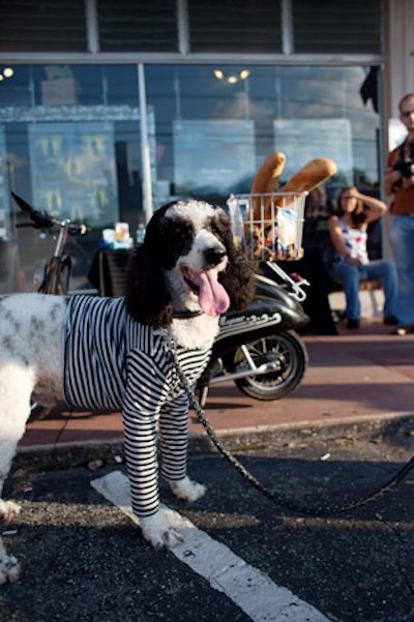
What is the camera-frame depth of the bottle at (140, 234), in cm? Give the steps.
Opposite edges: (140, 223), (140, 243)
True span parallel to the image plane ≈ 27.3 cm
Span in pixels = 243 − 223 = 20 px
Focal length ≈ 570 px
Depth = focal length × true span / span in pixels = 570 × 27.3 / 20 = 778.0 cm
